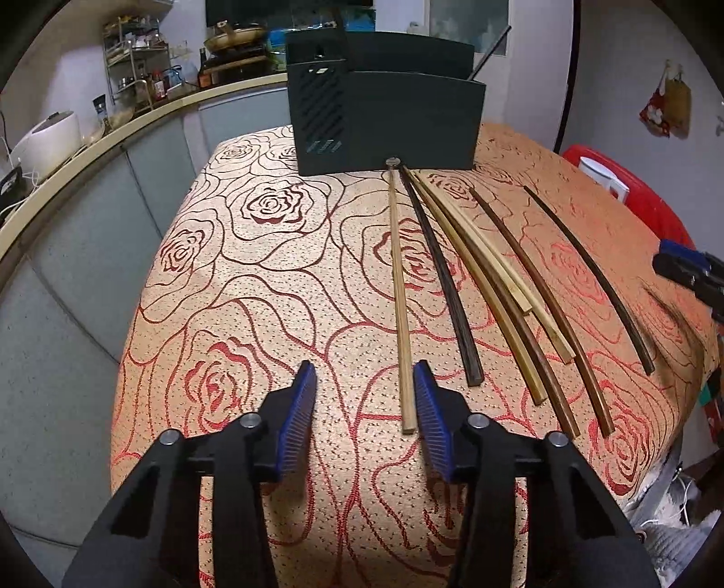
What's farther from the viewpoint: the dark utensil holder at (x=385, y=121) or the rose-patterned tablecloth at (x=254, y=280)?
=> dark utensil holder
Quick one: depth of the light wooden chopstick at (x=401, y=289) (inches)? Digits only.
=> 6.5
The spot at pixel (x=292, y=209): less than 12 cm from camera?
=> no
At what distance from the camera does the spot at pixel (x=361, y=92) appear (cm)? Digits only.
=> 21.5
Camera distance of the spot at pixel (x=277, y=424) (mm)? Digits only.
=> 78
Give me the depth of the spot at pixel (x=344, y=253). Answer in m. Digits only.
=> 0.189
